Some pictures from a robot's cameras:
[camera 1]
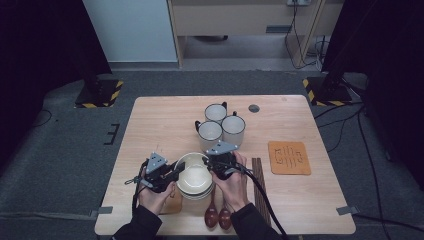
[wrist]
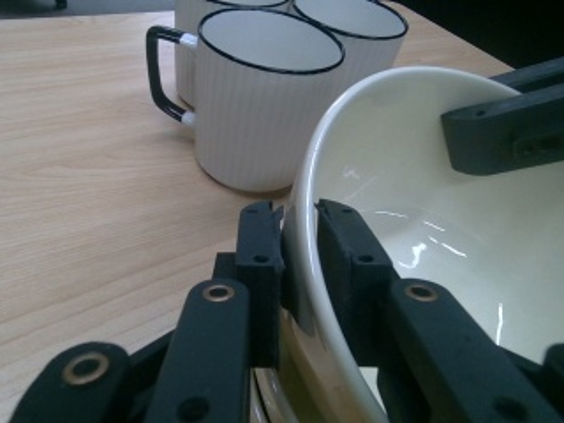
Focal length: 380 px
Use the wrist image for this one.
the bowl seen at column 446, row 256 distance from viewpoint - 16.0 centimeters.
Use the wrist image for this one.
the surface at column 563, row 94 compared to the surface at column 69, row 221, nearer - The surface at column 563, row 94.
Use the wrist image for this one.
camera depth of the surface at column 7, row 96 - 28.7 centimeters.
